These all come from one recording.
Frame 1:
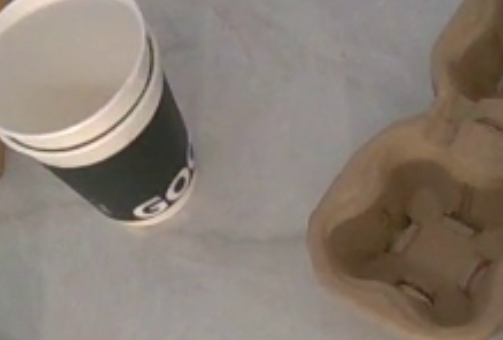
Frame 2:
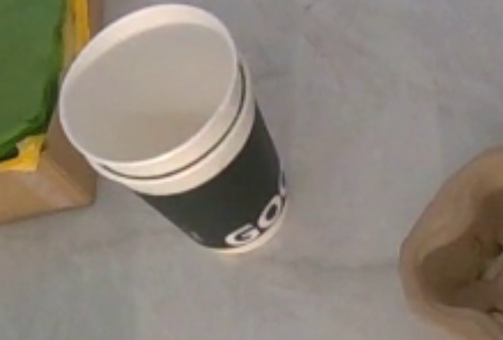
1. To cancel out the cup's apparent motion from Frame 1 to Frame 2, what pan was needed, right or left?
right
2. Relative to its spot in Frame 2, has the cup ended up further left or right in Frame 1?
left
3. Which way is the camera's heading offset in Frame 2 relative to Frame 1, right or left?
left
